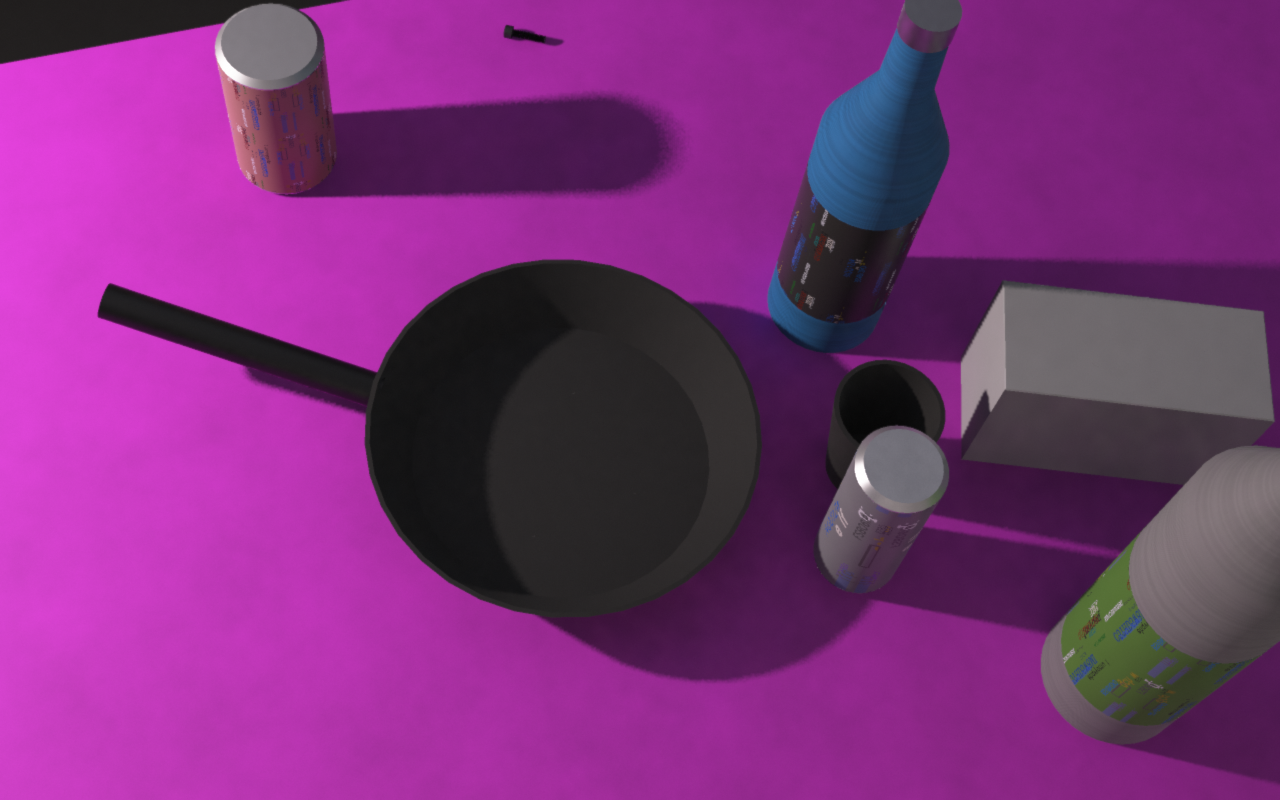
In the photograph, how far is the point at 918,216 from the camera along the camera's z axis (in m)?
0.993

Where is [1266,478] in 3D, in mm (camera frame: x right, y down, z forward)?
(292, 37, 793)

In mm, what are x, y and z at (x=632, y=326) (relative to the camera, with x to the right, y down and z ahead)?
(-5, -47, 1098)

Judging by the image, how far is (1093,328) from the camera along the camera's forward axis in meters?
1.030

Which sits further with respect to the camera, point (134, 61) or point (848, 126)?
point (134, 61)

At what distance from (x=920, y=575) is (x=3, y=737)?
0.547 m

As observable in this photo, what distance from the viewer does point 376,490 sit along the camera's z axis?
3.276ft

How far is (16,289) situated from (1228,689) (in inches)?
31.43

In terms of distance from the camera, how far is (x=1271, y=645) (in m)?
0.867

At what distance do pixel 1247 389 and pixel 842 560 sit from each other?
0.868 feet

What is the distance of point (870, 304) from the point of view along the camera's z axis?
107.1 centimetres

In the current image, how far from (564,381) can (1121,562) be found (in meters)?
0.366

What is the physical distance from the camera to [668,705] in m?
1.003

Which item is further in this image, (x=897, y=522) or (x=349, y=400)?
(x=349, y=400)

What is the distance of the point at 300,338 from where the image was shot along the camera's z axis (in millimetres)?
1090

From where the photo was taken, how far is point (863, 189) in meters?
0.954

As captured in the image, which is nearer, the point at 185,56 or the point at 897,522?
the point at 897,522
